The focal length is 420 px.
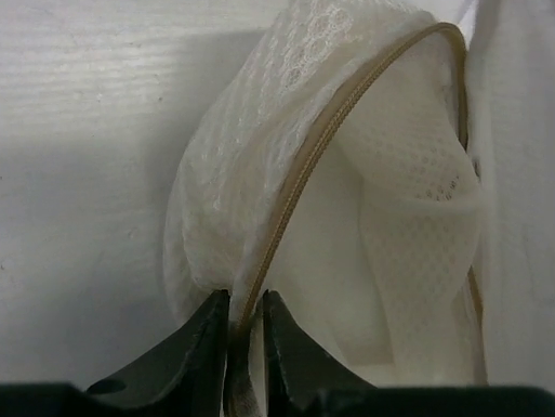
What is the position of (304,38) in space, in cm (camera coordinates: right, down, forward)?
(1.0, -6.4, 16.1)

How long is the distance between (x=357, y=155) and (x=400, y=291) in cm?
6.9

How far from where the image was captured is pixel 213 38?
0.470 feet

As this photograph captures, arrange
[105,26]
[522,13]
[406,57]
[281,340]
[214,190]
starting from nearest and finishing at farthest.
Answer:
[281,340], [105,26], [214,190], [406,57], [522,13]

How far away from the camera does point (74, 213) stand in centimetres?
12.8

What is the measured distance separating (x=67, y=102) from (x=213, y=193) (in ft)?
0.172

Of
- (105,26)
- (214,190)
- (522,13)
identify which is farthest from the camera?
(522,13)

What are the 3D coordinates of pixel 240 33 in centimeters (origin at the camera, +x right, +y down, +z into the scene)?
(-1.3, -6.0, 14.8)

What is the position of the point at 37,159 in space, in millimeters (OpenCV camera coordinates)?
(-70, -14, 122)

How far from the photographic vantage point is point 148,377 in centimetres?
7.6

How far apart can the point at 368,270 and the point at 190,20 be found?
127mm

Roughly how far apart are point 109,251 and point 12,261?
2.7cm

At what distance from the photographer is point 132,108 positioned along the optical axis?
0.437ft

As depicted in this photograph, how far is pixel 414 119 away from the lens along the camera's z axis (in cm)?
19.0

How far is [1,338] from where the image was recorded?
12.2cm

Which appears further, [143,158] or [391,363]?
[391,363]

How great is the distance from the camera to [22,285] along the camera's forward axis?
4.86 inches

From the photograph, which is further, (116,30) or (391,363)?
(391,363)

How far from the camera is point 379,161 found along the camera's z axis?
0.183 meters

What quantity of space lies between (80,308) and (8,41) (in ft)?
0.262

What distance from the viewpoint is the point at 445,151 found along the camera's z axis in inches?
7.75

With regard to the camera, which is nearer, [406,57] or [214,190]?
[214,190]

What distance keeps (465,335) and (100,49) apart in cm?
21.3
